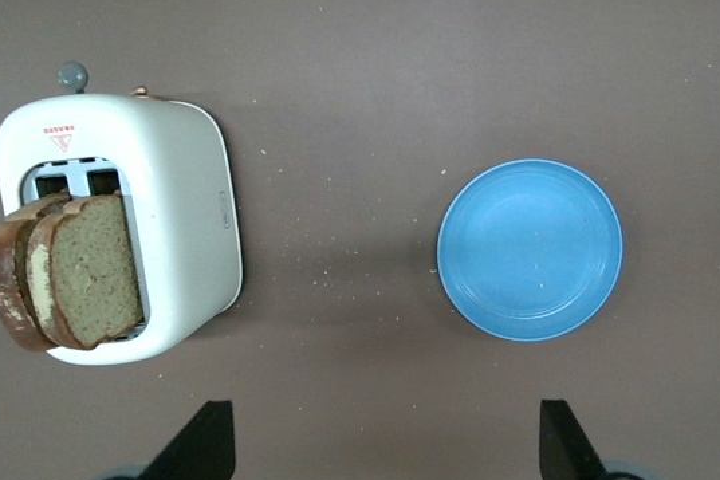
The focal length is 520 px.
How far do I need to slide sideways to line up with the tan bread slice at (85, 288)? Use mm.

233 mm to the left

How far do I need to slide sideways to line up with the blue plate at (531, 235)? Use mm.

131 mm to the right

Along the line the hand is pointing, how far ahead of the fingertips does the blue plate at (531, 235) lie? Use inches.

approximately 16.1 in

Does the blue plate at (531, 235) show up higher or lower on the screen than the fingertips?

higher

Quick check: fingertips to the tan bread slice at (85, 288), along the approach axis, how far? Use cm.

approximately 20.8 cm

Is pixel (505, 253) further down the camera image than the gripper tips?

no

